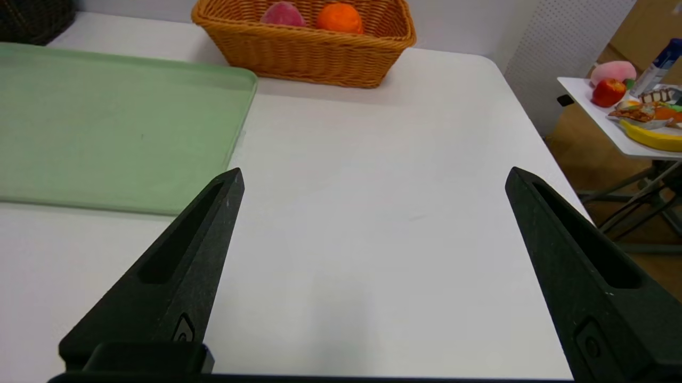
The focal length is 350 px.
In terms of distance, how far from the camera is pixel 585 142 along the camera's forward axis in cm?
200.2

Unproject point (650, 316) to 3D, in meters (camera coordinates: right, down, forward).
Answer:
(0.063, 0.025, 0.071)

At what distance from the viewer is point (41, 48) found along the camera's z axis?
477mm

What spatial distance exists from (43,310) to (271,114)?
30.5cm

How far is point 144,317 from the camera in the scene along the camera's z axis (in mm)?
69

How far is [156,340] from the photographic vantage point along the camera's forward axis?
67 millimetres

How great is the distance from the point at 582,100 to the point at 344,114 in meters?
1.023

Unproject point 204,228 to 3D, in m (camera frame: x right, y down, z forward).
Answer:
(-0.038, 0.009, 0.095)

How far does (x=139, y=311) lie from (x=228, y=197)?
4.9 centimetres

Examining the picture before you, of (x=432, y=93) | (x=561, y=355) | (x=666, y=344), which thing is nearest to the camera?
(x=666, y=344)

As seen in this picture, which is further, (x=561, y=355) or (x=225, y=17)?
(x=225, y=17)

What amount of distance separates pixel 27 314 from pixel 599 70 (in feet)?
4.857

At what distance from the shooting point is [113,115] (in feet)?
1.313

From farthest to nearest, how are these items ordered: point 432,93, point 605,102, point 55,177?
1. point 605,102
2. point 432,93
3. point 55,177

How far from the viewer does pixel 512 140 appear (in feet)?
1.558

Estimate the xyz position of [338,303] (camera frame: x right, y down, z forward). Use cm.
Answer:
(-0.4, 8.7, 27.9)

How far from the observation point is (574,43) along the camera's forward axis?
151.4 centimetres

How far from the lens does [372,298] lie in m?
0.286

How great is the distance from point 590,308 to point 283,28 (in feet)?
1.433

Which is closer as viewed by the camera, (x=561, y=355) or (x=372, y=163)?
(x=561, y=355)

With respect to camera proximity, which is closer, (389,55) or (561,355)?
(561,355)

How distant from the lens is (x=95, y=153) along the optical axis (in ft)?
1.177

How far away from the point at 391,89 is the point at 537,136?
22.0cm
